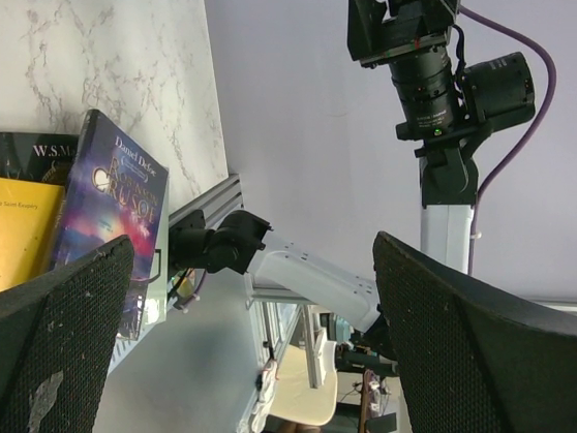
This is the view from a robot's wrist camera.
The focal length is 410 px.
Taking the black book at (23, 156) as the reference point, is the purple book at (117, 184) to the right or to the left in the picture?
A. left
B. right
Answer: B
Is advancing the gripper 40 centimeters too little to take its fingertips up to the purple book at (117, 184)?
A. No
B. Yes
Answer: A
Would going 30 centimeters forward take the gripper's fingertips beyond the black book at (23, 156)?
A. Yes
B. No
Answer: A
